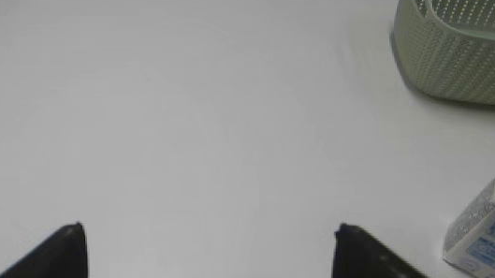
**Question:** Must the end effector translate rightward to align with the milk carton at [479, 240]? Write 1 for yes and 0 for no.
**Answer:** 1

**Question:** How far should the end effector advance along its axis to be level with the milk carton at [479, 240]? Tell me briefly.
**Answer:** Still 0.182m.

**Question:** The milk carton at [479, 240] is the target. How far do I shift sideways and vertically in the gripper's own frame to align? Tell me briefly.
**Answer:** Go 0.193m to the right and 0.110m down.

